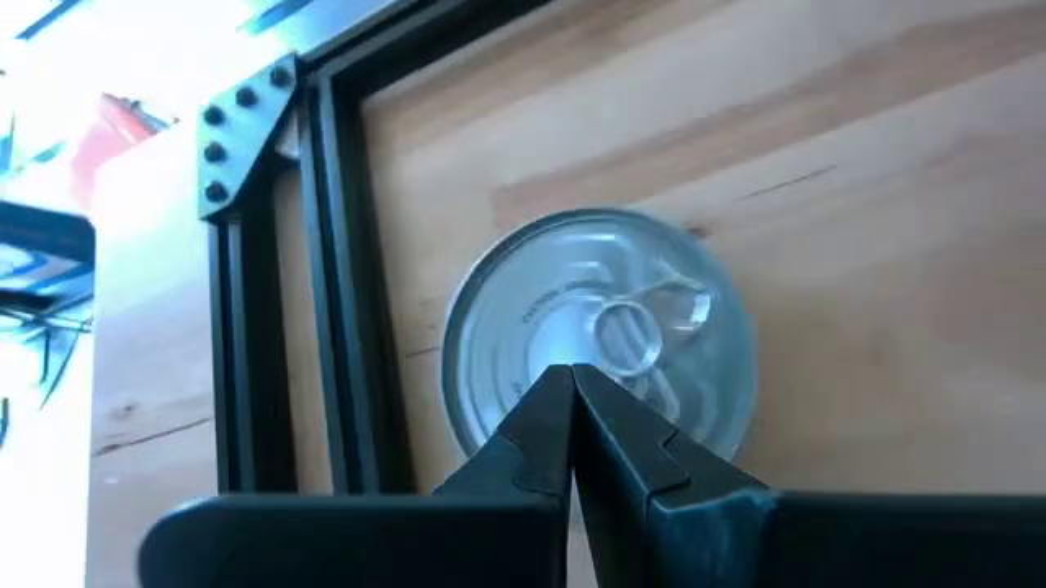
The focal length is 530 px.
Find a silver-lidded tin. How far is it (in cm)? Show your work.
Pixel: (600, 291)
Endpoints: (447, 331), (753, 335)
Span in the image = √((753 − 447)² + (335 − 331)²) = 306 px
True span ≈ 8.7 cm
Depth = focal length × true span / span in the image = 530 × 8.7 / 306 = 15.1 cm
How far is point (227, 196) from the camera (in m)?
0.240
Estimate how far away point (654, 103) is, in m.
0.185
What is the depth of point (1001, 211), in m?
0.140
